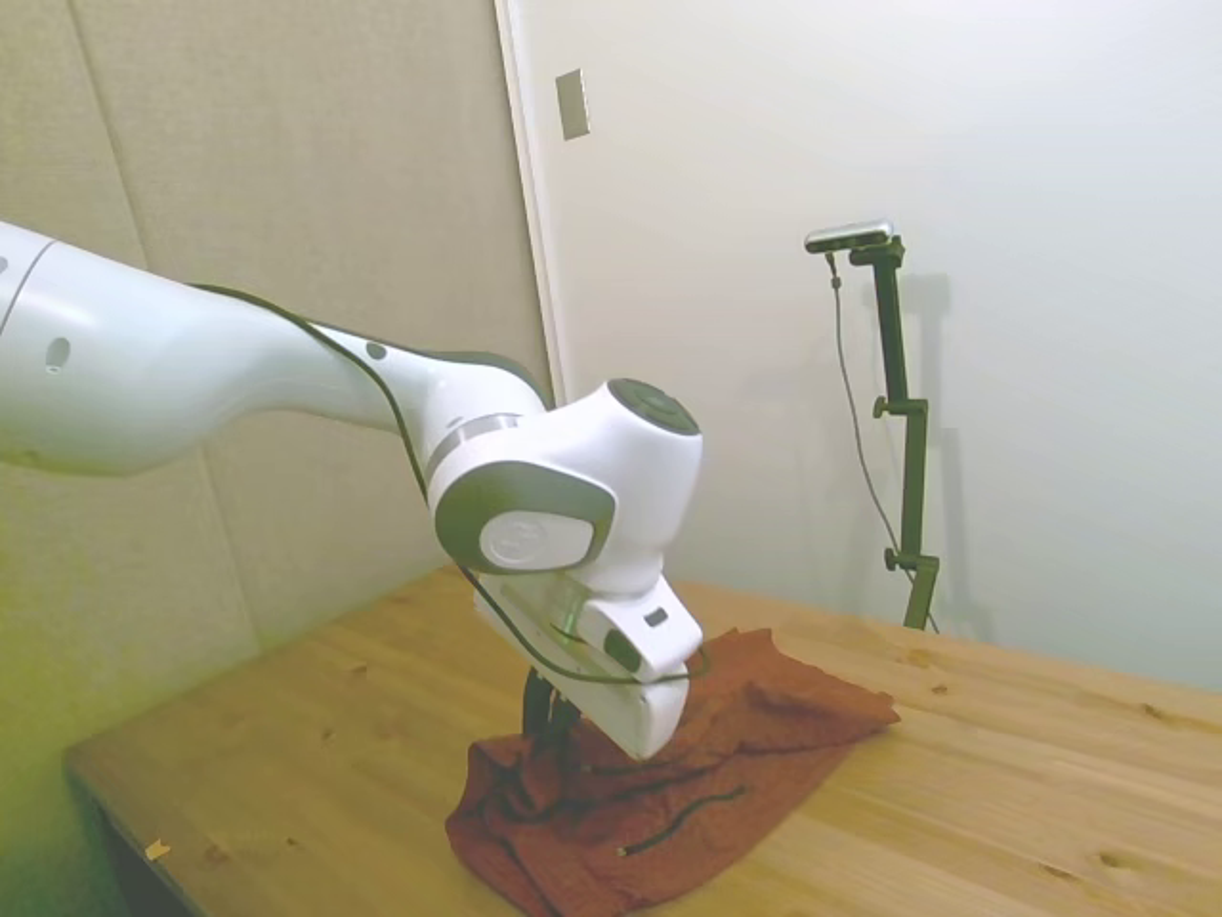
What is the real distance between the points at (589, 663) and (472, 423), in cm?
21.3
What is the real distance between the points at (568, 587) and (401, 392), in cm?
17.9
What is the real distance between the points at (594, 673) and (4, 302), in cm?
41.9
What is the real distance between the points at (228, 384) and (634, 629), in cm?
29.8
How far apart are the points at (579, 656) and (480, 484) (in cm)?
19.7
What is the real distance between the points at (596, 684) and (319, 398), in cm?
28.9
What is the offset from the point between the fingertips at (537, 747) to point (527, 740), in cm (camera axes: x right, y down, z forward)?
-0.7, -1.1, -1.1
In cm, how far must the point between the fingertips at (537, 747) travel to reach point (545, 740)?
3.2
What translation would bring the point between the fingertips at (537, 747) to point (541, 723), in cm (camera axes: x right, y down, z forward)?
0.5, -2.8, -1.7
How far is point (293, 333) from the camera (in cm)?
45.7
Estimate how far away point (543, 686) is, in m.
0.619
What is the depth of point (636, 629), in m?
0.521
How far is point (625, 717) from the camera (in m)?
0.555
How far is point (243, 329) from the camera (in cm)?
40.6
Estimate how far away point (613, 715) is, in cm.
56.2
